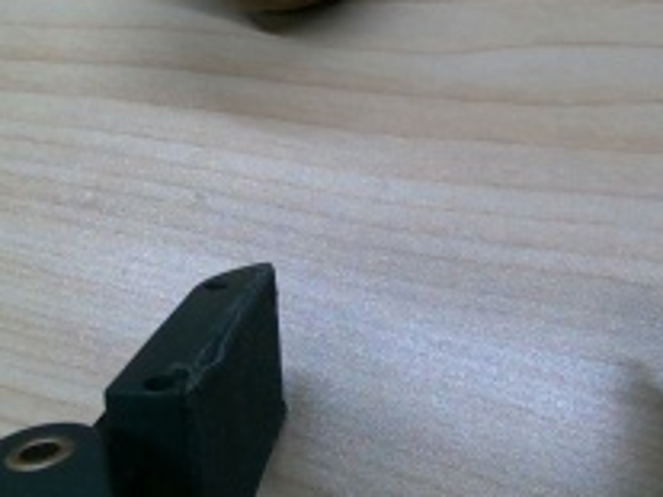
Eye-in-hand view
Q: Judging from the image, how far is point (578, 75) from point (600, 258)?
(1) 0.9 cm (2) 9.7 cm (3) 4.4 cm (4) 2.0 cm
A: 3
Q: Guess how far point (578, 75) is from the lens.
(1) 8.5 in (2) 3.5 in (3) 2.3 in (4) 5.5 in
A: 4
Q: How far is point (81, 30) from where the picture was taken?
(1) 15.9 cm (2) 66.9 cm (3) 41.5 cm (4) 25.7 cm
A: 1
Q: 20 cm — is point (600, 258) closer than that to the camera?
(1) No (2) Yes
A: 2
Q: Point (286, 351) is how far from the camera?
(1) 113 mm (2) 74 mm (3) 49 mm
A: 1
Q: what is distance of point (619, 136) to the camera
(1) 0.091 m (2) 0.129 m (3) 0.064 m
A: 2
